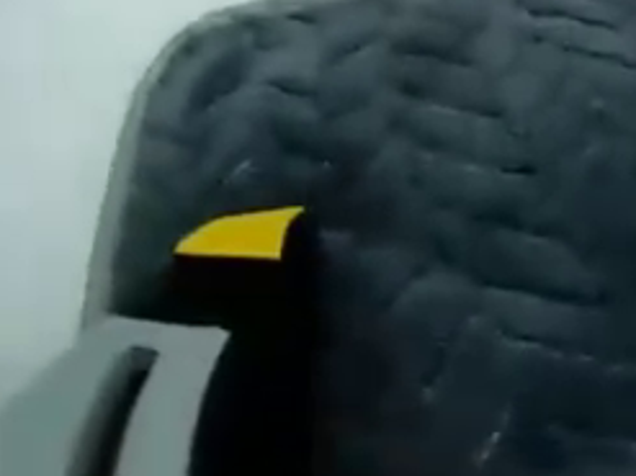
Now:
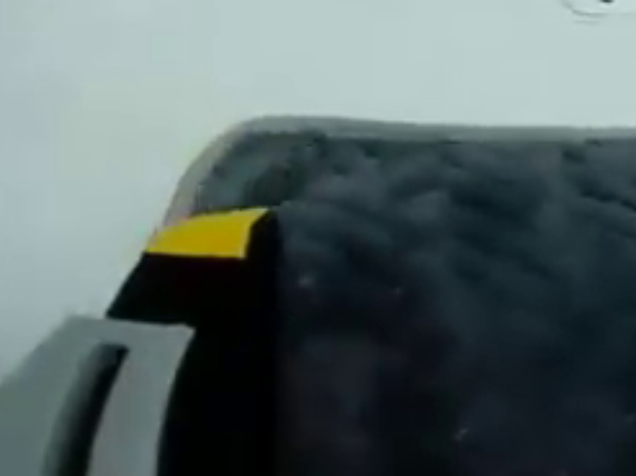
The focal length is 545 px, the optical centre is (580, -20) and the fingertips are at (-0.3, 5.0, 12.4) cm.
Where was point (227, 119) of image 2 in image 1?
[171, 31]
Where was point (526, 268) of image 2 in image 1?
[468, 110]
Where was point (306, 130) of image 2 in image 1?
[242, 17]
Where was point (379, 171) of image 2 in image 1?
[314, 37]
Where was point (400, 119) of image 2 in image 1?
out of view
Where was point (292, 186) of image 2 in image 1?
[231, 79]
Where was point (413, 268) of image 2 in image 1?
[346, 136]
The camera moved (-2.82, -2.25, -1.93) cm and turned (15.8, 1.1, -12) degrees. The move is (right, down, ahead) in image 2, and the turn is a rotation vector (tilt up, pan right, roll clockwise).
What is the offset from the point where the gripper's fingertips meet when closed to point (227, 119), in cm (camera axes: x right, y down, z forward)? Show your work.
In image 1: (171, 31)
Lens distortion: too large to triangulate
Depth ~ 18.0 cm
Right of the camera ~ -14.1 cm
Down from the camera ~ 5.6 cm
From the fingertips = (right, down, depth) - fingertips = (-14.1, 5.6, 18.0) - (-0.3, 5.0, 12.4) = (-13.8, 0.6, 5.6) cm
Between the fingers? no
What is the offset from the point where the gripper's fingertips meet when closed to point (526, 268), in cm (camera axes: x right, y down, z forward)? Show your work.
In image 1: (468, 110)
Lens distortion: significant, but it mostly cancels in the depth
Corrected for the turn = (468, 110) rotated by (-15.8, -1.1, 12) degrees = (400, 253)
Parallax in x = 400 - 526 = -126 px
Pixels from centre = 400 - 580 = -180 px
Depth = (focal length * move right - pixels from centre * move ahead) / parallax = (545 * (-2.82) - (-180) * (-1.93)) / (-126) = (-1536.9 - 347.4) / (-126) = -1884.3 / (-126) = 15.0 cm
Right of the camera ~ -1.6 cm
Down from the camera ~ 8.9 cm
From the fingertips = (right, down, depth) - fingertips = (-1.6, 8.9, 15.0) - (-0.3, 5.0, 12.4) = (-1.3, 3.9, 2.6) cm
Between the fingers? no
